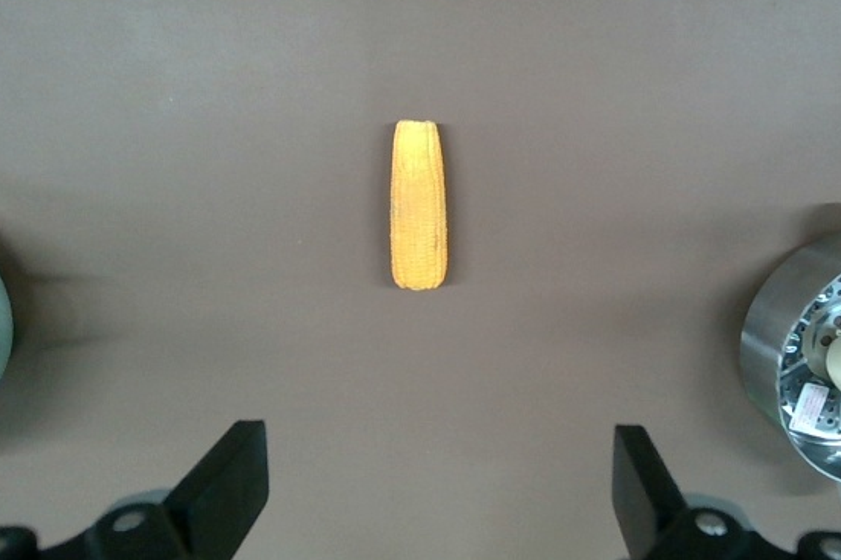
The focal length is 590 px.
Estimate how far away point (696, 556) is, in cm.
9.6
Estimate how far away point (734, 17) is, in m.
0.542
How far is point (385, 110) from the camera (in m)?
0.546
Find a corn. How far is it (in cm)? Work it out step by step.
Pixel: (417, 202)
Endpoints: (418, 121), (418, 289)
Size in pixels = 289 - 121 = 168 px
Physical size ≈ 15.0 cm
Depth = focal length · physical size / size in pixels = 590 · 15.0 / 168 = 52.7 cm
